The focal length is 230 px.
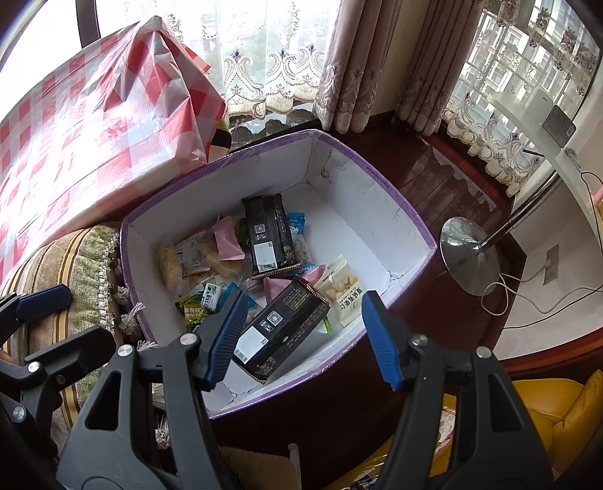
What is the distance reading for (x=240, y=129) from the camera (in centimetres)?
102.0

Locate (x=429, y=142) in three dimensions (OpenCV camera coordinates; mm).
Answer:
(928, -684, 1466)

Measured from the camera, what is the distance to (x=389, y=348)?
0.07m

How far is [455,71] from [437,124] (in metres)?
0.41

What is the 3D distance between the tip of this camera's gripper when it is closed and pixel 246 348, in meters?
0.14

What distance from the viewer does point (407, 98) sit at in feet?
3.93

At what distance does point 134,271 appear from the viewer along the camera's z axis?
20.5cm

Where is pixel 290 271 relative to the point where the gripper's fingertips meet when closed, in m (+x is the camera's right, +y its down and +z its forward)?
(-0.021, 0.012, 0.171)

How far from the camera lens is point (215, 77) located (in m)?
0.74

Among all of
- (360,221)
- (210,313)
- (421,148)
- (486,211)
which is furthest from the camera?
(421,148)

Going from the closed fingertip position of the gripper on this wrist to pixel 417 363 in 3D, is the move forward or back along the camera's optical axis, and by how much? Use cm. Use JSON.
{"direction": "back", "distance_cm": 6.5}

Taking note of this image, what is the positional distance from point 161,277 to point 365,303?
0.28 m

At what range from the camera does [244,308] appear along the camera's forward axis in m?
0.11

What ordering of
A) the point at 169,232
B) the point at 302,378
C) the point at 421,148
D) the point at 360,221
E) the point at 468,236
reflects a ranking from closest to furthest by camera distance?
1. the point at 302,378
2. the point at 169,232
3. the point at 360,221
4. the point at 468,236
5. the point at 421,148

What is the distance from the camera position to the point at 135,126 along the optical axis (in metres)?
0.26

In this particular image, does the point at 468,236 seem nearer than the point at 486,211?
Yes

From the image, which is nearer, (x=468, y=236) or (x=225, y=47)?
(x=225, y=47)

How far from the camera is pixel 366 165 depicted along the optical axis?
0.29 m

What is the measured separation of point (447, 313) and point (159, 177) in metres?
1.03

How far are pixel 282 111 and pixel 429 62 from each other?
0.92m

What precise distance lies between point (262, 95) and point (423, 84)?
96.2 centimetres

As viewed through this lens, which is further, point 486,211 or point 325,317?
point 486,211

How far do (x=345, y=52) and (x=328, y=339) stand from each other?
1.02 metres

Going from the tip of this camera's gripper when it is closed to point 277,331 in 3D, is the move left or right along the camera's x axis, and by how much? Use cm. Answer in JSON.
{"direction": "left", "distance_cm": 3.1}

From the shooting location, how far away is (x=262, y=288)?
301 mm

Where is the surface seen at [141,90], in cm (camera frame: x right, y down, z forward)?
(-27.5, -24.2, 26.1)

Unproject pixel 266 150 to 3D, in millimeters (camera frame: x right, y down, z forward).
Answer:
(-53, -115, 301)
